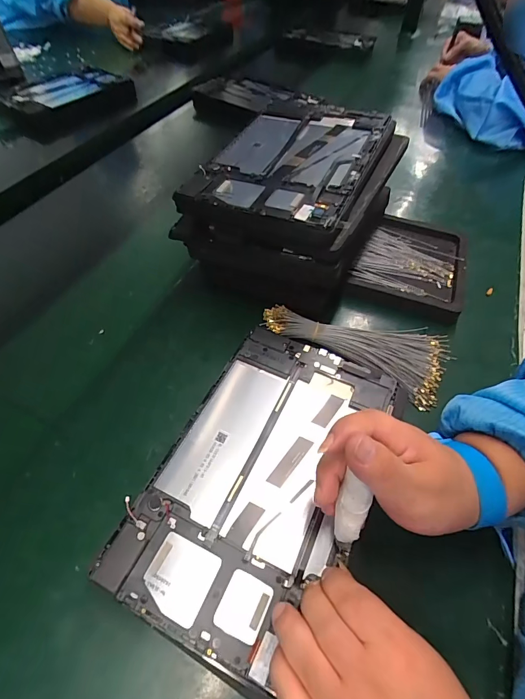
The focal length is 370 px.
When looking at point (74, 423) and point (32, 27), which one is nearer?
point (74, 423)

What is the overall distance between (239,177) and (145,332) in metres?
0.18

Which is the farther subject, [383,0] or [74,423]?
[383,0]

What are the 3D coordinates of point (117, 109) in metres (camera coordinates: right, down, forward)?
(-0.297, -0.495, 0.755)

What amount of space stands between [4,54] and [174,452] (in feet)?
3.12

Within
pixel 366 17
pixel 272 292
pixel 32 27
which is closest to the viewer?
pixel 272 292

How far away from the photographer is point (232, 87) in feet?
2.48

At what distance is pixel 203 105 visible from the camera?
736mm

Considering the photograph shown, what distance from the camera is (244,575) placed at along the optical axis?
0.788ft

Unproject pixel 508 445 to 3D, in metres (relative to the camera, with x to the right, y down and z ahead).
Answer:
(0.162, 0.063, 0.242)

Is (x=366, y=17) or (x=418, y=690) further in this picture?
(x=366, y=17)

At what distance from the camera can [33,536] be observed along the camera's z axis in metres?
0.26

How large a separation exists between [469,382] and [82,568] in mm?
366

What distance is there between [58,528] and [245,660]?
159 millimetres

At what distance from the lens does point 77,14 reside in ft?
3.29

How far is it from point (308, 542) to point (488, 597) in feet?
0.43

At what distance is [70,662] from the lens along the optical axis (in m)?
0.23

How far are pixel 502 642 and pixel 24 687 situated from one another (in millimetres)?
302

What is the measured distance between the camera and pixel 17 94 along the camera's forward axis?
71.2cm

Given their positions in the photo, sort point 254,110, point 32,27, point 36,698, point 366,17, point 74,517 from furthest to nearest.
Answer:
point 366,17
point 32,27
point 254,110
point 74,517
point 36,698

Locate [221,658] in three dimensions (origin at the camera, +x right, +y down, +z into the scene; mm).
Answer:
(-24, 181, 214)

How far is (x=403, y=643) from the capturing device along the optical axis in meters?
0.18

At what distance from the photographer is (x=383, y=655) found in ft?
0.59
